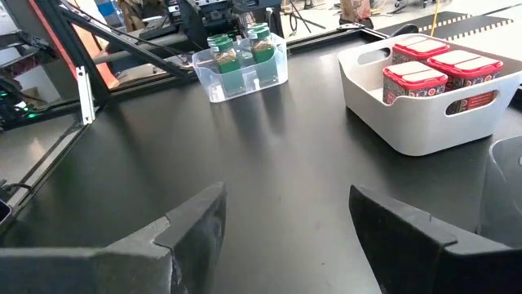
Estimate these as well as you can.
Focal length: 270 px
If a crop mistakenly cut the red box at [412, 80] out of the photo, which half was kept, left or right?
Left
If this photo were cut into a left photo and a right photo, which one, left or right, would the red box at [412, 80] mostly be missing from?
Left
